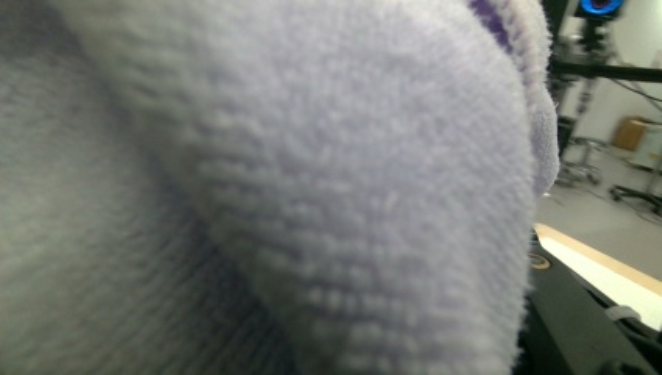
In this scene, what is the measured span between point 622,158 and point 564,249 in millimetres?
4457

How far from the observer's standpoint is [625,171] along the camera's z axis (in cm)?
374.5

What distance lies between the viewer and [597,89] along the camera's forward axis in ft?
11.799

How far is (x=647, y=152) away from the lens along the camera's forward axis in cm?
378.6

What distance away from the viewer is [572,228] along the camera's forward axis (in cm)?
235.4

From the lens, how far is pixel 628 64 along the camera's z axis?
97.88 inches

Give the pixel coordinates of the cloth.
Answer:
[313, 194]

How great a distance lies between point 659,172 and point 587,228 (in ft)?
7.203

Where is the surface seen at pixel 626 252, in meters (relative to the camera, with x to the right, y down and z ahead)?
(1.856, 0.407, 2.111)

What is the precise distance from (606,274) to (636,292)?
49mm

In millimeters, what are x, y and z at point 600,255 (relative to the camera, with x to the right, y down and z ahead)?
(531, 134, 663)

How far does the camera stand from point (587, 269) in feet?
1.947

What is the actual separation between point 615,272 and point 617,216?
9.056 feet

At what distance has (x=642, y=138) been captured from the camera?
3.795 meters

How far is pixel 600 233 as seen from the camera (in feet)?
7.662
